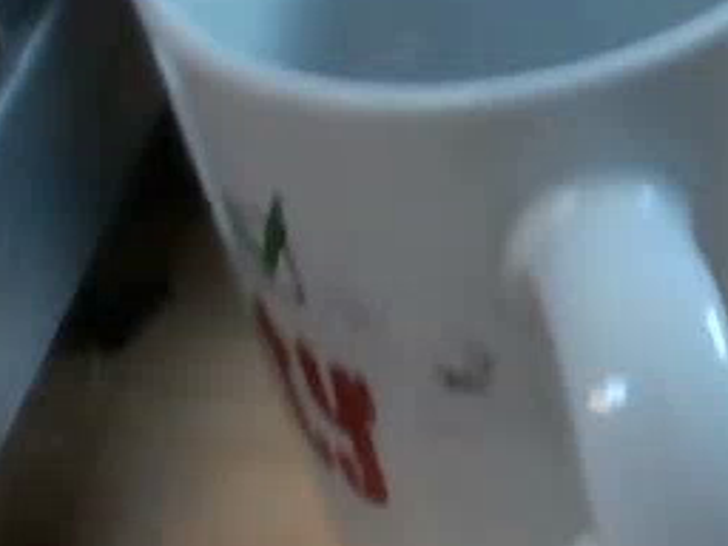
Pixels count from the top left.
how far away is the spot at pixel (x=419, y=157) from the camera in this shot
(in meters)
0.170 m
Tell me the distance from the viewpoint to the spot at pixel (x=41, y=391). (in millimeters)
295 mm
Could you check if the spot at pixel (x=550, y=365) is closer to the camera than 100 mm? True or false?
false
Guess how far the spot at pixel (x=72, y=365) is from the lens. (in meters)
0.298 m
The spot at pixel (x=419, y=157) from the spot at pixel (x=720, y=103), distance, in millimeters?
30 mm
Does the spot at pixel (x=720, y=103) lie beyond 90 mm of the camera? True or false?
true
